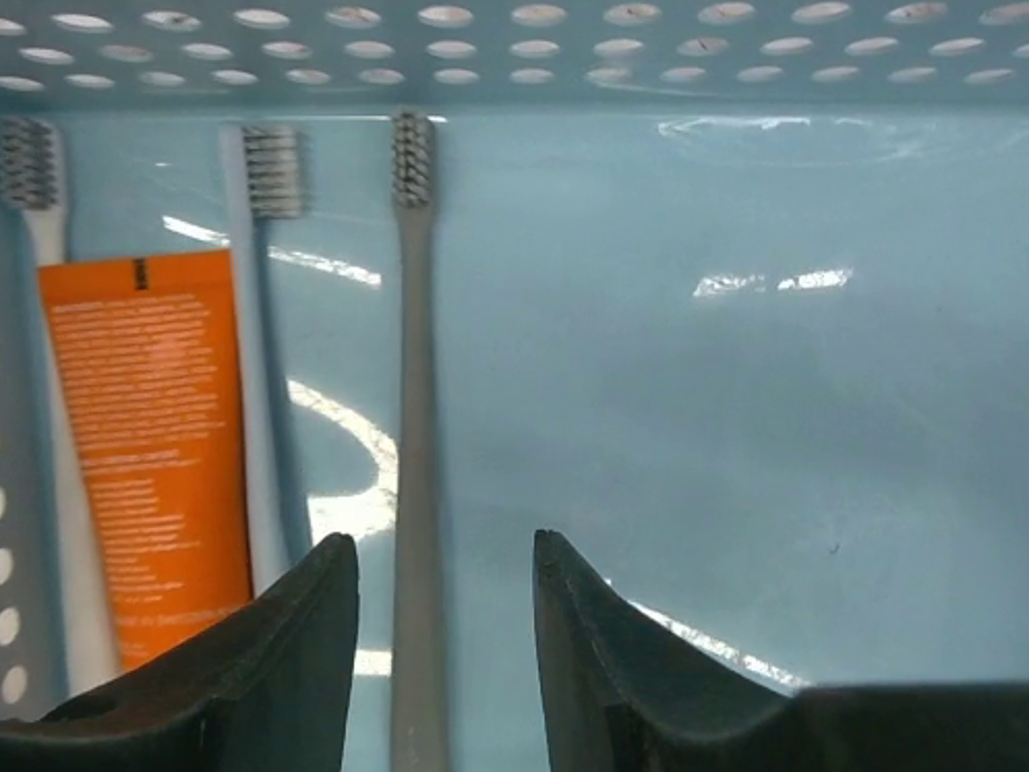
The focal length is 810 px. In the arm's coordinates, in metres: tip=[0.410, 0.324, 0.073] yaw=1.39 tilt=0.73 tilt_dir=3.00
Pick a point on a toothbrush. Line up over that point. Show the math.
Toothbrush: at (421, 754)
Going straight down, the gripper lands at: (461, 496)
Error right in the picture ≈ -0.011 m
Error up in the picture ≈ -0.065 m
Picture right, in the arm's axes = (cos(yaw), sin(yaw)) = (cos(1.39), sin(1.39)) = (0.180, 0.984)
Picture up, in the arm's axes = (-sin(yaw), cos(yaw)) = (-0.984, 0.180)
Move = error right * picture right + error up * picture up = -0.011 * (0.180, 0.984) + (-0.065) * (-0.984, 0.180) = (0.062, -0.023) m
New position = tip + move = (0.410, 0.324) + (0.062, -0.023) = (0.472, 0.301) m
Length of the move = sqrt(0.062^2 + (-0.023)^2) = 0.066 m
Lined up before the move (within 0.02 m)? 0.066 >= 0.02, so no
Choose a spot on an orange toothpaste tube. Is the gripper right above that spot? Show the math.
Orange toothpaste tube: at (141, 325)
Going straight down, the gripper lands at: (461, 496)
Error right in the picture ≈ -0.071 m
Error up in the picture ≈ 0.043 m
Picture right, in the arm's axes = (cos(yaw), sin(yaw)) = (cos(1.39), sin(1.39)) = (0.180, 0.984)
Picture up, in the arm's axes = (-sin(yaw), cos(yaw)) = (-0.984, 0.180)
Move = error right * picture right + error up * picture up = -0.071 * (0.180, 0.984) + 0.043 * (-0.984, 0.180) = (-0.055, -0.062) m
New position = tip + move = (0.410, 0.324) + (-0.055, -0.062) = (0.355, 0.262) m
Length of the move = sqrt((-0.055)^2 + (-0.062)^2) = 0.083 m
Lined up (within 0.02 m)? 0.083 >= 0.02, so no
